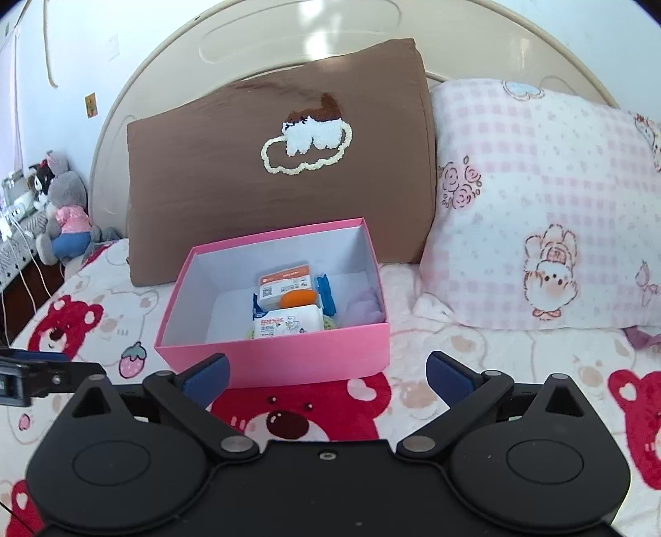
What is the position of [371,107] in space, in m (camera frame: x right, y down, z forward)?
(0.063, -0.248, 0.376)

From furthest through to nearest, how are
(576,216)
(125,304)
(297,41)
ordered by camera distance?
(125,304) > (297,41) > (576,216)

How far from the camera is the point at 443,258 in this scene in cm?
40.6

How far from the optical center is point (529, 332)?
1.206 feet

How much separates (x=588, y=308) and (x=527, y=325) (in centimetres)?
11.4

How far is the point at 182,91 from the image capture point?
51.6 cm

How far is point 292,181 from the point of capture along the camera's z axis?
445mm

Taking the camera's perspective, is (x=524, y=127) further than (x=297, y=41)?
No

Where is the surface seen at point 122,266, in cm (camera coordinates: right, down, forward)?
(-50.5, -4.5, 63.7)

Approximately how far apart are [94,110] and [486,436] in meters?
1.186

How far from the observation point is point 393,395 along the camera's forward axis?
1.161 feet

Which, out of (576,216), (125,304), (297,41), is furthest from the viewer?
(125,304)

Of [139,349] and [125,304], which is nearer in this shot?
[139,349]

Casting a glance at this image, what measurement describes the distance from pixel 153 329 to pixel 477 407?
0.549m

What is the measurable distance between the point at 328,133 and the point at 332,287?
0.240 meters

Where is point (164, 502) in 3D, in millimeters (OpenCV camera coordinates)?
(-27, 37, 36)

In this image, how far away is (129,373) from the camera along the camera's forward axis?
41.6 centimetres

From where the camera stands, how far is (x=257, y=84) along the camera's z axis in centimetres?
44.0

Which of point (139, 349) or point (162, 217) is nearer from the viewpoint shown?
point (139, 349)

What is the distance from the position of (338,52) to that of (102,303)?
68.6 centimetres

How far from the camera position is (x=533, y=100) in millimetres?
317

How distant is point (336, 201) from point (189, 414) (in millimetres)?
413

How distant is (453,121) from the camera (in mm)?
370
